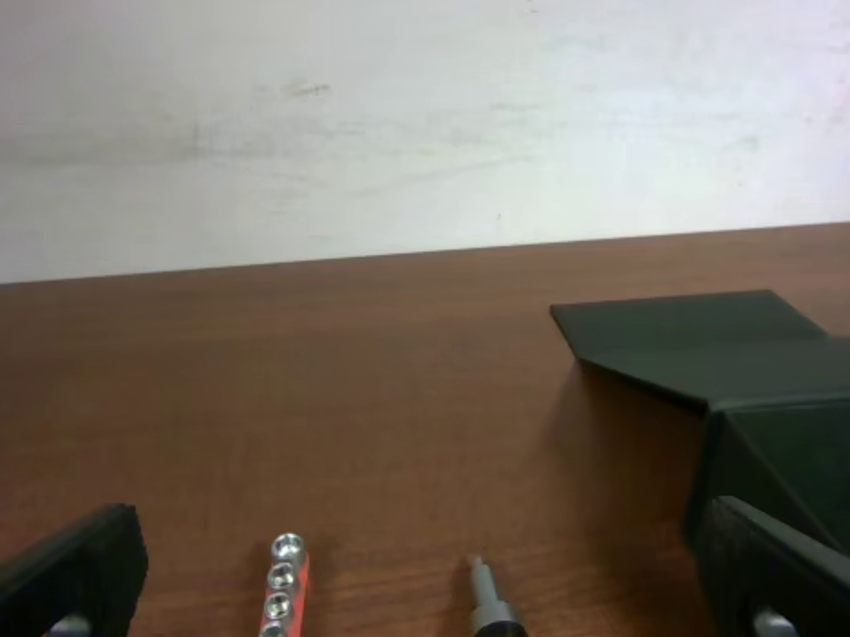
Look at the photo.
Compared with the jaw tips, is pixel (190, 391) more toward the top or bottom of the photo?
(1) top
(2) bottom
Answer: (1)
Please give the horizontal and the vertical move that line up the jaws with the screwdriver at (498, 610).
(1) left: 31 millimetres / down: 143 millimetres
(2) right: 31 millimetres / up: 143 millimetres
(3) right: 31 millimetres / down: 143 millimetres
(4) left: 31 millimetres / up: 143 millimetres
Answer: (3)
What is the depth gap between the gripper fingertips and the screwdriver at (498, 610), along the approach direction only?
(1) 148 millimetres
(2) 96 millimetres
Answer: (2)
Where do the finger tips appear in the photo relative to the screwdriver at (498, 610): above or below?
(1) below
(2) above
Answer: (2)
